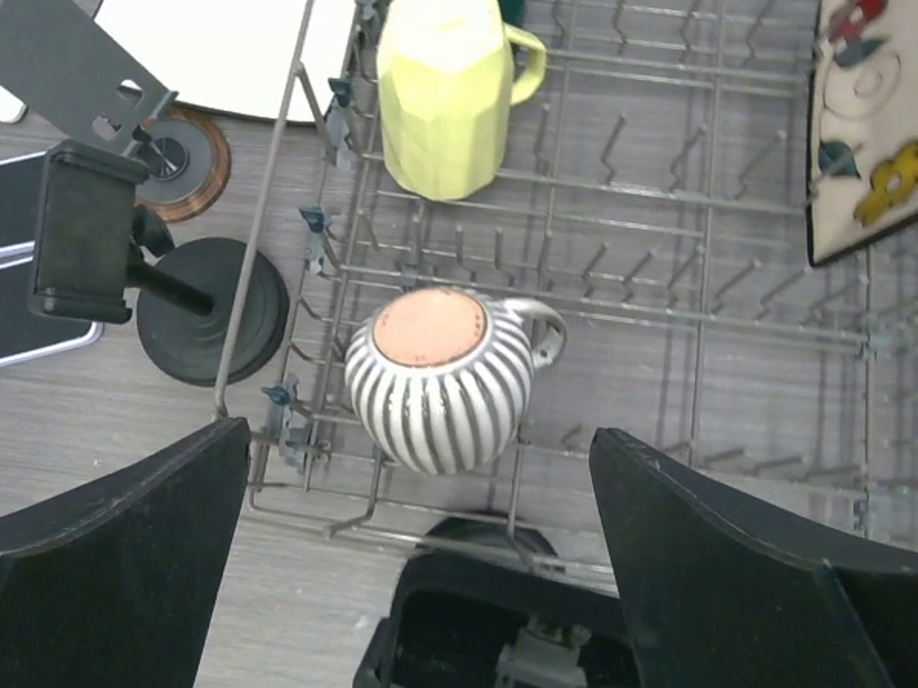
From the camera's view, does the gripper sit left or right of the dish rack at pixel column 643, row 208?

left

Going by the photo, to move the dish rack at pixel column 643, row 208 to where the striped mug is, would you go right or left?

left

If the robot picked up the dish rack at pixel column 643, row 208 and carried it to the striped mug, would that object end up farther from the camera or closer to it than where it started?

closer

To drag the dish rack at pixel column 643, row 208 across to the striped mug, does it go up or down in the image?

down

